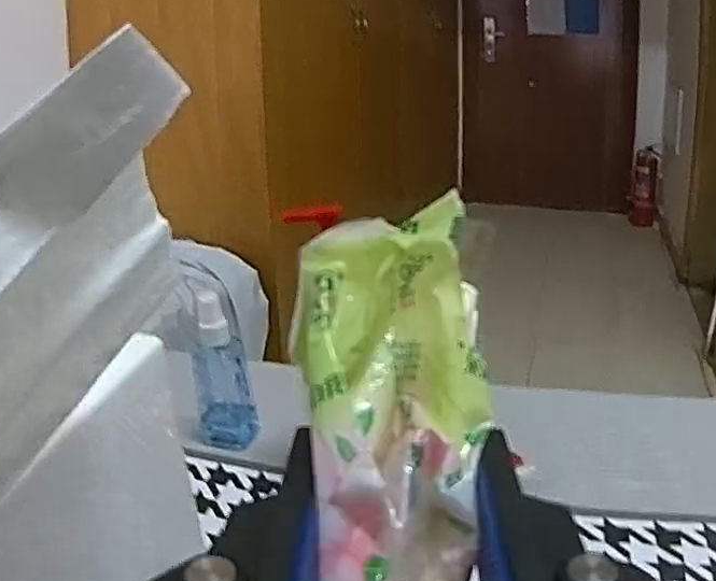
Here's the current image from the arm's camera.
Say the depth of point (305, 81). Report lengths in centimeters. 167.0 centimeters
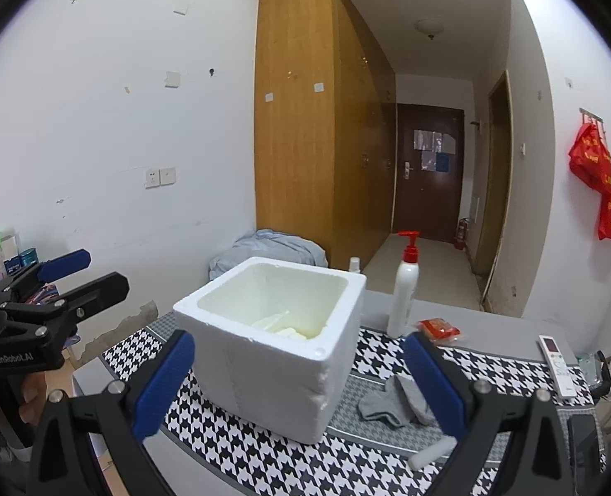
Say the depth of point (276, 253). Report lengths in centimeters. 148.9 centimeters
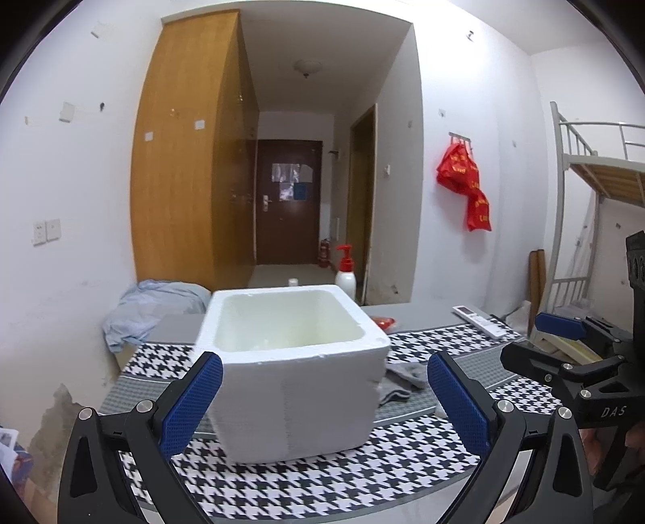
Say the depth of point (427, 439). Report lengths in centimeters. 26.4 centimeters
